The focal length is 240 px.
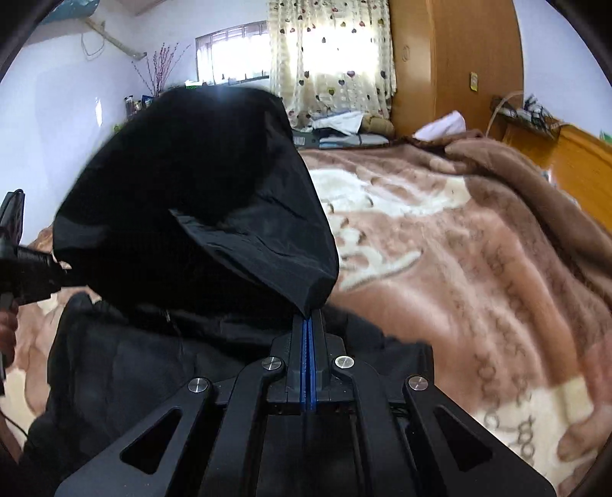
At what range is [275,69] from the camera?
1.26m

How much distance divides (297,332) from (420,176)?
73.0 centimetres

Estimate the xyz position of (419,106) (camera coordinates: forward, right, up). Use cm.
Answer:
(91.0, 58.3, 76.3)

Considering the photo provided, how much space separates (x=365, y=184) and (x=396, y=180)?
117mm

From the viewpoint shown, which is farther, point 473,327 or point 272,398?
point 473,327

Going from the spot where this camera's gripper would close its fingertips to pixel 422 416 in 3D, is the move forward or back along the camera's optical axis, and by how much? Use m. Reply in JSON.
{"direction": "back", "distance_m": 0.081}

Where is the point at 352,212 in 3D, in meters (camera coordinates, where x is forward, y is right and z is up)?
(0.513, 0.108, 0.099)

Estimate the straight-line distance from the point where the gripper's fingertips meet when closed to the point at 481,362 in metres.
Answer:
0.24

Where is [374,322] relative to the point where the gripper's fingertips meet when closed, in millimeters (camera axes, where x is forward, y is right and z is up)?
(160, 91, -49)

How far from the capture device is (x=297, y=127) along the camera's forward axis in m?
1.52

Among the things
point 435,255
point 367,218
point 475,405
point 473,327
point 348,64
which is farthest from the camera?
point 348,64

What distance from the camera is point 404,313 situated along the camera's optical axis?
285 millimetres

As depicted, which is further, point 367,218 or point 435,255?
point 367,218

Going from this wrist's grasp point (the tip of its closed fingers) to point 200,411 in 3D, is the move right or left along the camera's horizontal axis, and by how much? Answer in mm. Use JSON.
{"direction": "left", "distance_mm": 30}

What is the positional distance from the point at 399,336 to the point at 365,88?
1.74m

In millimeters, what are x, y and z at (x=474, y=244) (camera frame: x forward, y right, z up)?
(374, 333, 24)

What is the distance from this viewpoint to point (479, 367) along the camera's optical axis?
20.0 centimetres

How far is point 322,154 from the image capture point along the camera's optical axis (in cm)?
86.1

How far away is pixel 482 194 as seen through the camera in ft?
1.38

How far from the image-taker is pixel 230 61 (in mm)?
1346

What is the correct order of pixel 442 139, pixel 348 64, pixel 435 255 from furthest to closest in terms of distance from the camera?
1. pixel 348 64
2. pixel 442 139
3. pixel 435 255

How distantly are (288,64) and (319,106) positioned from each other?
0.41m

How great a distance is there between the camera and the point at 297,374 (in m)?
0.07

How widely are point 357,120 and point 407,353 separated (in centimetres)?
154.4

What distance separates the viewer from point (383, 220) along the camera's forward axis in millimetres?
486

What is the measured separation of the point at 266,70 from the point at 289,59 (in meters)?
0.25

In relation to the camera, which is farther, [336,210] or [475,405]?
[336,210]
